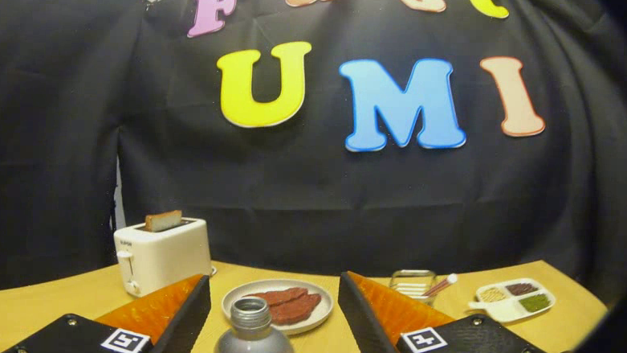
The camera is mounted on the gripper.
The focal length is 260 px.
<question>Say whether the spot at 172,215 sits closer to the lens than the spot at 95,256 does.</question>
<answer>yes</answer>
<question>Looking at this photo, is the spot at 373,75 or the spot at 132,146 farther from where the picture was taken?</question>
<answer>the spot at 132,146</answer>
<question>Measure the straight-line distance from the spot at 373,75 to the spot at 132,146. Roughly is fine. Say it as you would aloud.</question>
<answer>eighty-eight centimetres</answer>
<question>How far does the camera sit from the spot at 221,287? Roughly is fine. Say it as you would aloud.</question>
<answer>forty-nine centimetres</answer>
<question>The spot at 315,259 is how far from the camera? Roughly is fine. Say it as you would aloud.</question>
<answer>sixty-six centimetres</answer>
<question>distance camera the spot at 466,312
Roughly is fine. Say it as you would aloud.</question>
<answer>thirty-four centimetres</answer>
